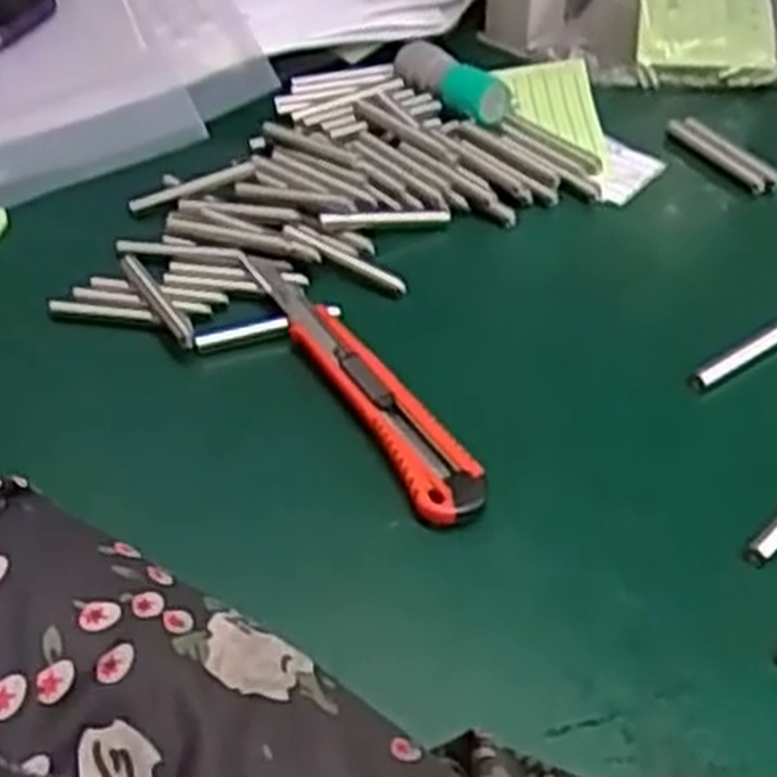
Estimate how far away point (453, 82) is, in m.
0.559
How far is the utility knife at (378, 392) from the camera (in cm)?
43.7
